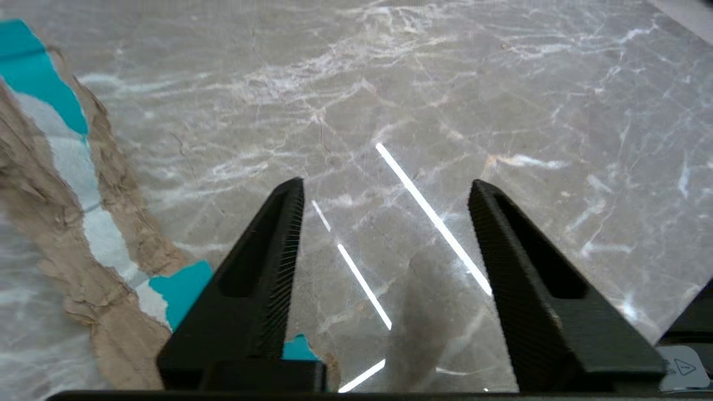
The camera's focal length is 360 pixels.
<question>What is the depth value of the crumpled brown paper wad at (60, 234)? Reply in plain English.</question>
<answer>Roughly 5.9 inches.</answer>
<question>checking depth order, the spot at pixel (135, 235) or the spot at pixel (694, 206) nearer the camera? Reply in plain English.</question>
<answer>The spot at pixel (135, 235), by the look of it.</answer>
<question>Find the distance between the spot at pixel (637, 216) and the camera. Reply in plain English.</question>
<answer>It's 9.8 inches away.</answer>
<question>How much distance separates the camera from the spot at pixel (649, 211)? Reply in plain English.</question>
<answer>The camera is 10.1 inches from the spot at pixel (649, 211).</answer>
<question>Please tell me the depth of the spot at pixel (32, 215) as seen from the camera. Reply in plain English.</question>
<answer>About 6.0 inches.</answer>
